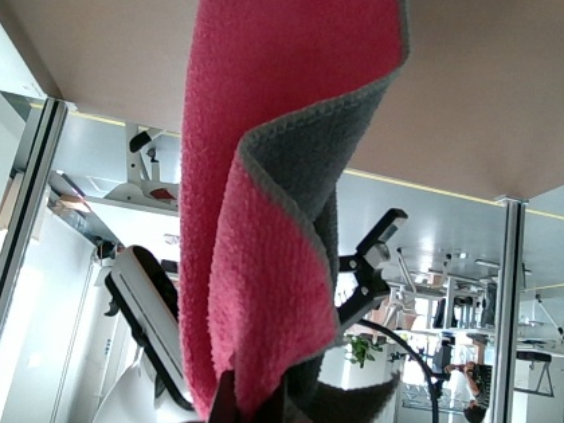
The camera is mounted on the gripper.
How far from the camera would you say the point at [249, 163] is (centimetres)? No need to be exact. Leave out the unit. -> 16
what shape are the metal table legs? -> they're long, straight bars.
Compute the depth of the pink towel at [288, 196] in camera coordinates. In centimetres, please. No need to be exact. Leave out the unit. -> 16
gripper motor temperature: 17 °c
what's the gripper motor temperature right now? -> the gripper motor is at 17 °c.
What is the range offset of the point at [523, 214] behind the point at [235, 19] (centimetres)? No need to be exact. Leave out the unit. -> 112
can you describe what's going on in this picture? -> the view looks upside down, with a two-sided pink and grey cloth hanging right in front of the camera. behind it there's a table with metal legs, some equipment and a bright room that looks like a lab or workshop. a person can be seen off to the lower right.
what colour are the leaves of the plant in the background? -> green
